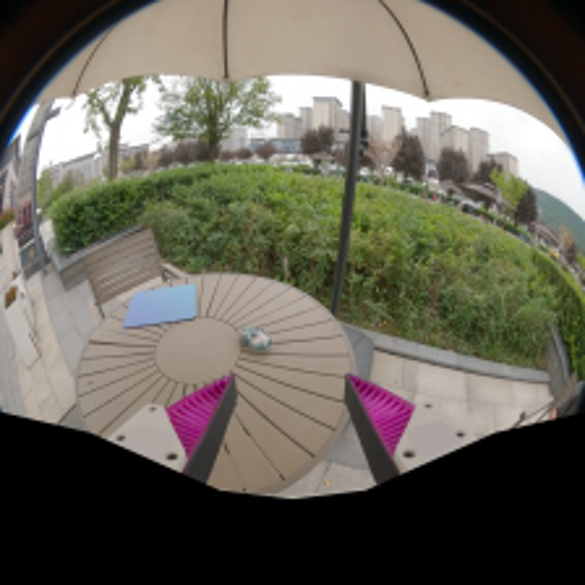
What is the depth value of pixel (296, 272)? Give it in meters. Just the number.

2.012

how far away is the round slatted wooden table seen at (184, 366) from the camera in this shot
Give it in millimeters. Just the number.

490

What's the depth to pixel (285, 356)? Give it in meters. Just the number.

0.554

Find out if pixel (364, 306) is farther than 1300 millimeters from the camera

Yes

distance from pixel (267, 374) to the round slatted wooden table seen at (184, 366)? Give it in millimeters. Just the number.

207

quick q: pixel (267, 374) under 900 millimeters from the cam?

Yes

